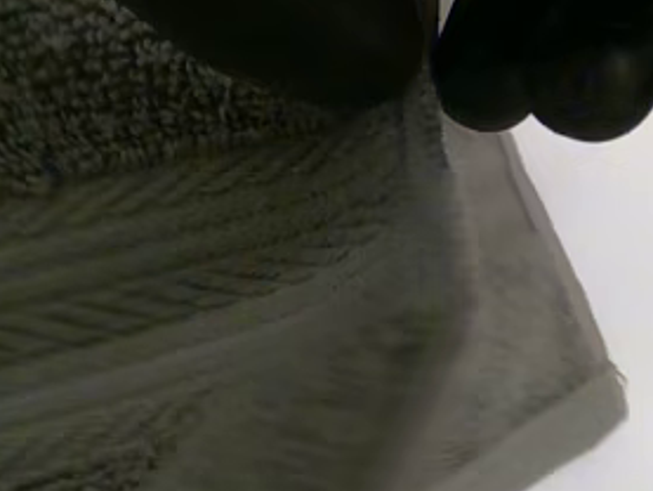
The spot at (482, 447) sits 255 mm from the camera.
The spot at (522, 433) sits 265 mm from the camera.
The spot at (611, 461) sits 285 mm from the camera.
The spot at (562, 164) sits 311 mm from the camera.
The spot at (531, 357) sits 275 mm from the camera.
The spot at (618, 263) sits 312 mm from the camera.
